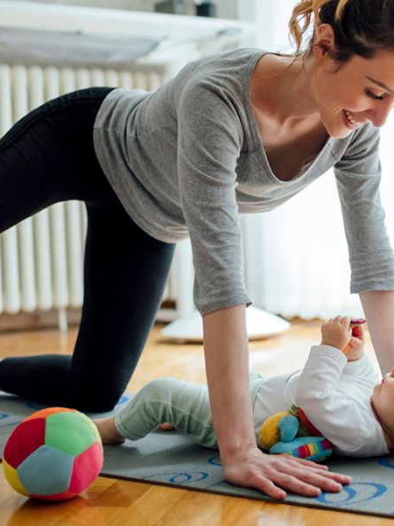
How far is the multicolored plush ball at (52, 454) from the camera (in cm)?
122.8
